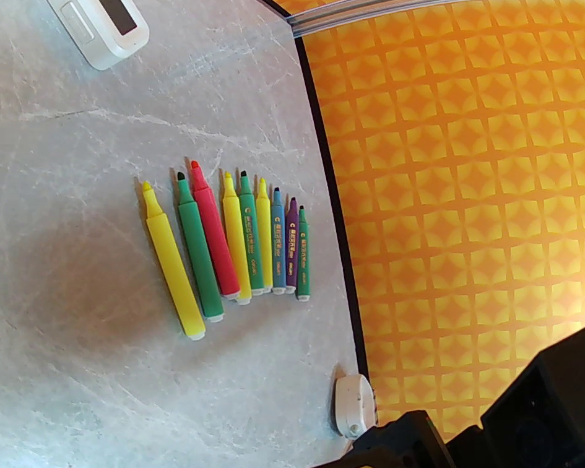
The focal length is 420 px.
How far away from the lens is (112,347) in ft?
0.774

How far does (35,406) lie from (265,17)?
581 millimetres

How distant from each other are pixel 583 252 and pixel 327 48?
592 millimetres

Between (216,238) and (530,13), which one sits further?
(530,13)

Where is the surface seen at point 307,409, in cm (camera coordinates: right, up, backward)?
(2.1, -21.5, -48.4)

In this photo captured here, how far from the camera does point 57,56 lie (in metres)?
0.222

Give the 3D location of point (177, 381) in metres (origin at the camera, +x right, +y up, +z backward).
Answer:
(-0.084, -0.107, -0.285)

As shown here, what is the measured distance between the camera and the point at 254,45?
50.6 cm

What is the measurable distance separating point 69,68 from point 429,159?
0.596m

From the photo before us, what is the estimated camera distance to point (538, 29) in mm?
567

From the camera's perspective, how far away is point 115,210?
0.259 meters

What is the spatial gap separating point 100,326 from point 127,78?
0.185 metres

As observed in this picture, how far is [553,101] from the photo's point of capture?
1.915 ft

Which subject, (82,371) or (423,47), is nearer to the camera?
(82,371)

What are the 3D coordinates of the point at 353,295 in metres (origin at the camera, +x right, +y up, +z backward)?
(0.110, -0.109, -0.741)

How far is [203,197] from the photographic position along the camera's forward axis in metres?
0.341

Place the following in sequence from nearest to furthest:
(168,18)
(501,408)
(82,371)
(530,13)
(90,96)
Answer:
(501,408) < (82,371) < (90,96) < (168,18) < (530,13)

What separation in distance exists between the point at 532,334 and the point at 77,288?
730mm

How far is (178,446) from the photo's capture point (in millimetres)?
270

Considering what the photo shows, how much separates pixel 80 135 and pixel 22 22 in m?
0.094

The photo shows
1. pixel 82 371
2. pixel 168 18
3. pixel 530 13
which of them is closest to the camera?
pixel 82 371

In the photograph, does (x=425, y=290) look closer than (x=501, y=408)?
No

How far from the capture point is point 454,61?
2.105 feet
